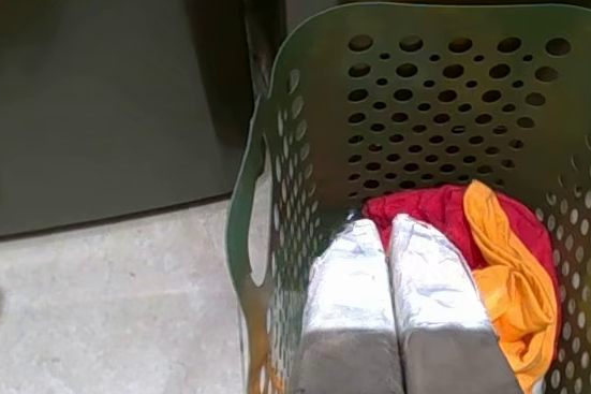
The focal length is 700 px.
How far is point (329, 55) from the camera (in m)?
0.562
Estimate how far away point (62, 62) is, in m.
0.577
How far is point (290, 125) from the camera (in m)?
0.567
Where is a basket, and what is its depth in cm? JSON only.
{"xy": [428, 95], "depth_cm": 61.5}
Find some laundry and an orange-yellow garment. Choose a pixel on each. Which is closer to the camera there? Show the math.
Laundry: pixel (490, 225), depth ≈ 64.9 cm
Orange-yellow garment: pixel (514, 282), depth ≈ 58.9 cm
Depths: 58.9 < 64.9
Closer: orange-yellow garment
